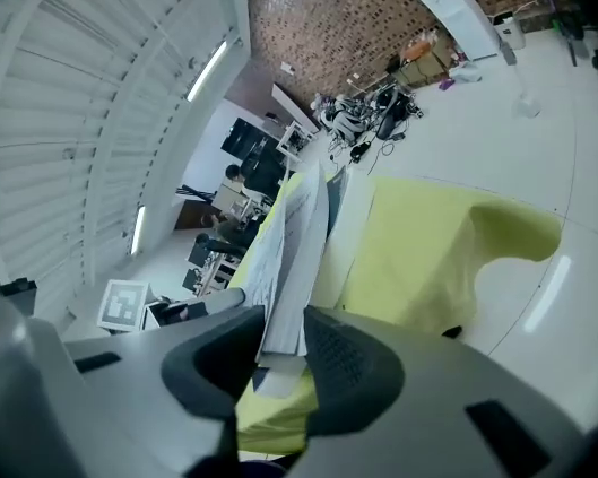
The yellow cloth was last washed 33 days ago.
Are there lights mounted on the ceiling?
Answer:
Yes, there are.
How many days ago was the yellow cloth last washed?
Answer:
The yellow cloth was last washed 33 days ago.
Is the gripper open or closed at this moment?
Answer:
Partly open, around a papery object.
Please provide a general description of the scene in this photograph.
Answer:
The photograph is a tilted, wide-angle view of an indoor workspace, with a gripper in the foreground positioned around a white, paper-like object. Beneath that object is a surface draped in a vivid cloth, and the room beyond has a pale floor, a patterned brown wall and a ribbed white ceiling with strip lights. People and desks with screens are visible in the background, along with a cluttered pile of equipment on the floor.
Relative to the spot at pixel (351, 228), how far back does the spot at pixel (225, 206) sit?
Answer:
5.82 meters
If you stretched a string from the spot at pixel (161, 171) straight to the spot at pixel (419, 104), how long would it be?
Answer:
4.62 meters
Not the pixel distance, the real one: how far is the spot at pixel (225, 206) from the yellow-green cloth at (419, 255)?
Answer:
6.65 meters
